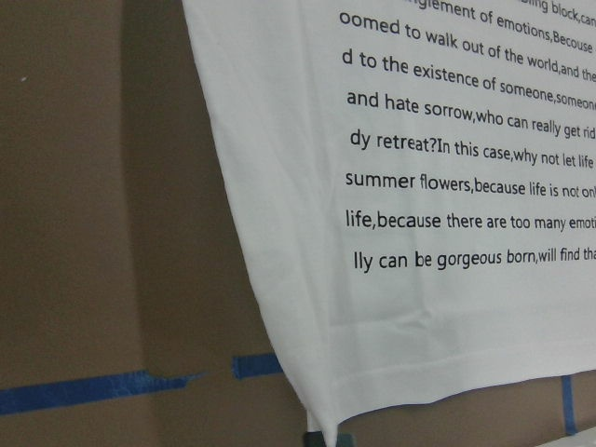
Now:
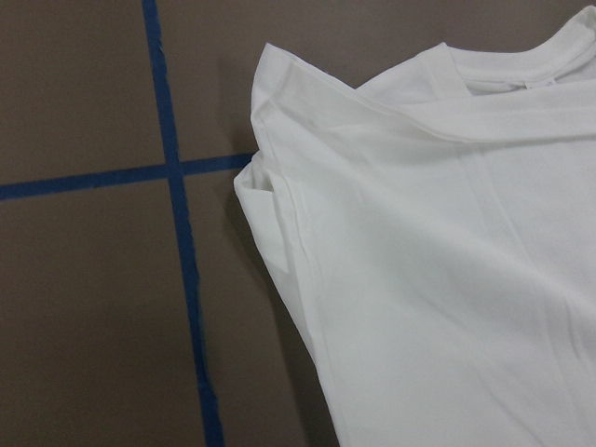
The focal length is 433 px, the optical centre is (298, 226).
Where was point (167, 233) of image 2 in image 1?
out of view
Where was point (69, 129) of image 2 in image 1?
out of view
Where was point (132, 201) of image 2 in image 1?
out of view
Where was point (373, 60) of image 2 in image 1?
out of view
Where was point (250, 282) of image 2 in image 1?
out of view
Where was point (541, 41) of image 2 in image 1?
out of view
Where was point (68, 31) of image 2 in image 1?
out of view
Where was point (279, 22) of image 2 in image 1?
out of view
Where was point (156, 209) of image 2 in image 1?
out of view
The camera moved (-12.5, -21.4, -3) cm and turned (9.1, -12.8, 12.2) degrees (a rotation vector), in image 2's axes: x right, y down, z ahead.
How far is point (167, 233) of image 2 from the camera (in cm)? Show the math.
Same point in image 1: out of view, so can't triangulate
Depth ≈ 26.8 cm
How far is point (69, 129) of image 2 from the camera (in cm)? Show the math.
Same point in image 1: out of view, so can't triangulate
Depth ≈ 27.6 cm
